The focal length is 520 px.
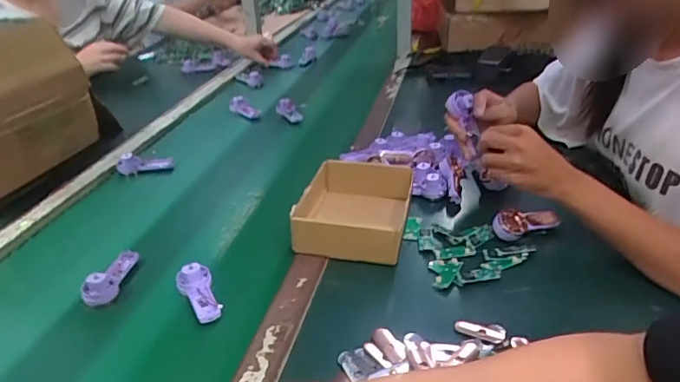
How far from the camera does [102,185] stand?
0.833 meters

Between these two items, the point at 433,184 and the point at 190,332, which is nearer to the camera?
the point at 190,332

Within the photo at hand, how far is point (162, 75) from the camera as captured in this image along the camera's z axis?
130.8 centimetres

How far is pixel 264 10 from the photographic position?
169.7 cm

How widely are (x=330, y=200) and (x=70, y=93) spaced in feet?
1.529

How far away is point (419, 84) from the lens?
1.225m

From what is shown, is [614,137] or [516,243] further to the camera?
[614,137]

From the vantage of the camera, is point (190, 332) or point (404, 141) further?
point (404, 141)

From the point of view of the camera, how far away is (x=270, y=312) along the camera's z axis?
0.563m

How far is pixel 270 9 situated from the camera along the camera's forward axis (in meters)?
1.669

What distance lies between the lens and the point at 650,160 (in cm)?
67.0

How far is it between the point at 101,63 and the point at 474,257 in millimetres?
985

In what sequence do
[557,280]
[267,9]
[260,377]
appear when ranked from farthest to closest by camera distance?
1. [267,9]
2. [557,280]
3. [260,377]

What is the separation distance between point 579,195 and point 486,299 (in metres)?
0.192

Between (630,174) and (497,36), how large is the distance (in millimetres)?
830

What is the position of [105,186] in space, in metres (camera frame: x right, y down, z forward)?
(-0.377, -0.008, 0.835)

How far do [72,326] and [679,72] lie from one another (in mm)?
770

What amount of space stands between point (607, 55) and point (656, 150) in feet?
0.666

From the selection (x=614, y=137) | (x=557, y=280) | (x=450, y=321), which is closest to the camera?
(x=450, y=321)

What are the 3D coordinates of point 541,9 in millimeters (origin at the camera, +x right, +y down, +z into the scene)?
(538, -482, 1384)

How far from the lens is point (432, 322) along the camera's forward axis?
0.544 m

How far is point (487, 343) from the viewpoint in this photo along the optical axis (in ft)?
1.697

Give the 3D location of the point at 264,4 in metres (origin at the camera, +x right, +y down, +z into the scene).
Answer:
(-0.244, -0.598, 1.667)
